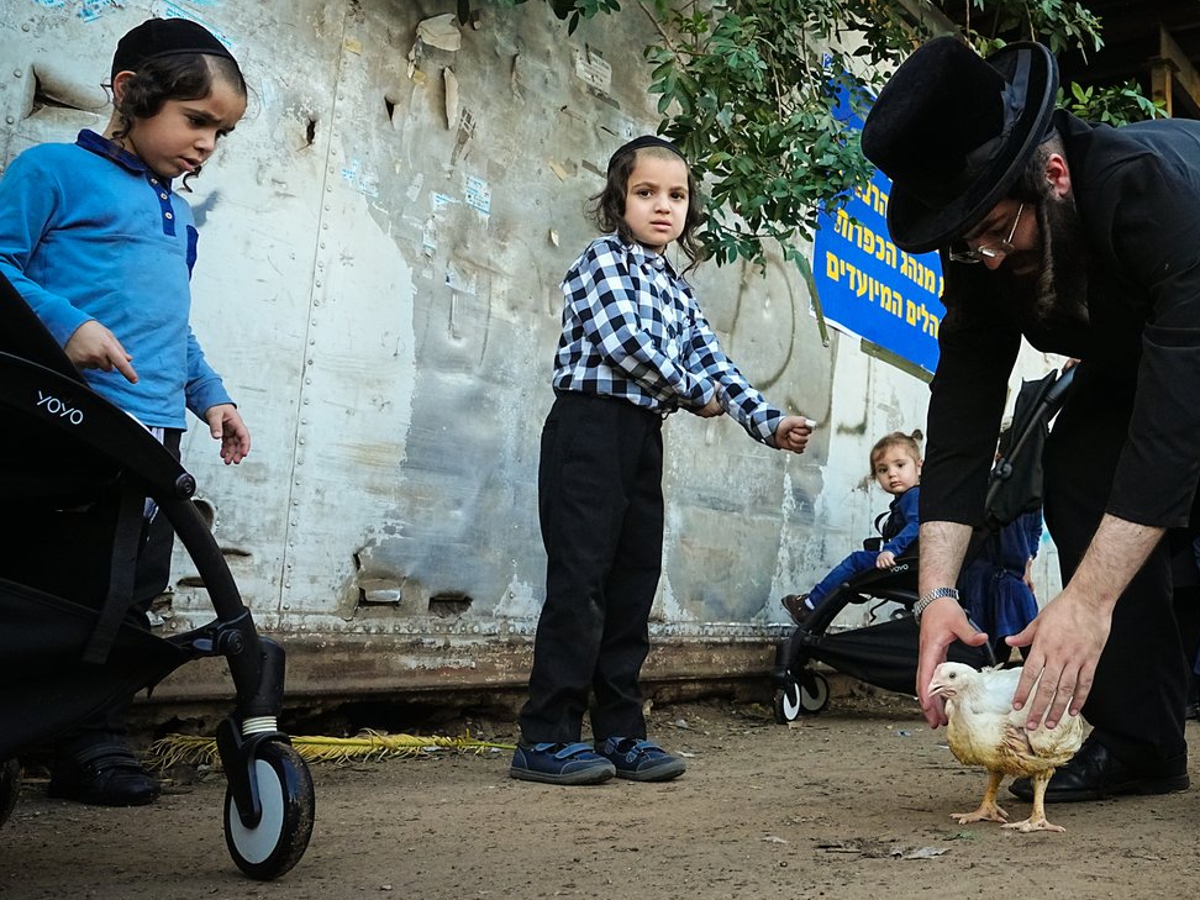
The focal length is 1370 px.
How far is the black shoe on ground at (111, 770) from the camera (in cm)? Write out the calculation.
Edge pixels: (48, 786), (160, 786)
Physical span ≈ 24.9 cm
Apparent span = 160 − 48 = 112 px
Depth = focal length × physical span ÷ apparent span = 1370 × 24.9 ÷ 112 = 304.6 cm
